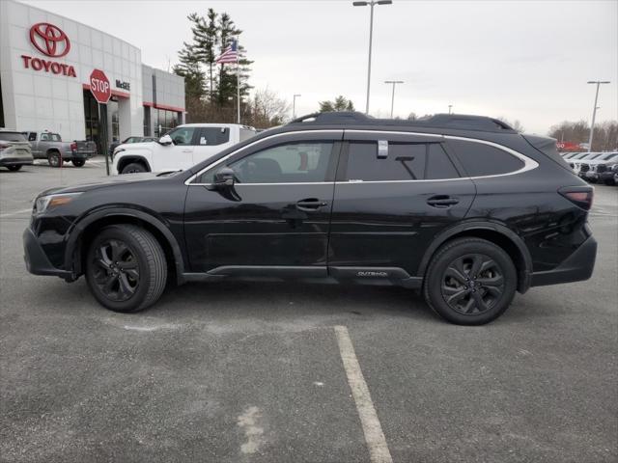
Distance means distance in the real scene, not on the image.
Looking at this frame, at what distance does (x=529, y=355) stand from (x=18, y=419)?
11.2 feet

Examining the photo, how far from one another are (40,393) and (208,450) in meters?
1.23

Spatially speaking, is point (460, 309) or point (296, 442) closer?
point (296, 442)

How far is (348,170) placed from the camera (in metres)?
3.94

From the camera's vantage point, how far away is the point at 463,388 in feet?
9.89

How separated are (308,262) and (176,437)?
6.10ft

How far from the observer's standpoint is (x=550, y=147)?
13.4 ft

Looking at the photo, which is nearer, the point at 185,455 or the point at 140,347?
the point at 185,455

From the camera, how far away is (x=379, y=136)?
3990mm

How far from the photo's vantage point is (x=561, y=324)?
4.18 m

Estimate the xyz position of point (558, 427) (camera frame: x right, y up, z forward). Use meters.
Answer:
(1.40, -1.10, 2.61)

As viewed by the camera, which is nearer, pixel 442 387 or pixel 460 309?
pixel 442 387

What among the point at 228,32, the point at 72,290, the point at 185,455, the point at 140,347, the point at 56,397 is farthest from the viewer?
the point at 228,32

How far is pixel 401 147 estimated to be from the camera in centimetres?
398

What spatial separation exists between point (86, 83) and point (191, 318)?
33.8 meters

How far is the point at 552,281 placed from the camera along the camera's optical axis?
3994mm

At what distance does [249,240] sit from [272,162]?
0.70 meters

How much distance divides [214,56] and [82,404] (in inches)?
2448

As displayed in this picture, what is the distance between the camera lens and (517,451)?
7.86 feet

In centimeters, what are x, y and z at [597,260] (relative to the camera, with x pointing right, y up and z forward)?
(409, -42, 661)

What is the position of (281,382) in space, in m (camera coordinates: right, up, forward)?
(-0.18, -0.98, 3.01)

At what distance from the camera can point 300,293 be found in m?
4.80

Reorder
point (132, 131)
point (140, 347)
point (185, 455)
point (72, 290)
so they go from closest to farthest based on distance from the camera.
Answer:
point (185, 455)
point (140, 347)
point (72, 290)
point (132, 131)
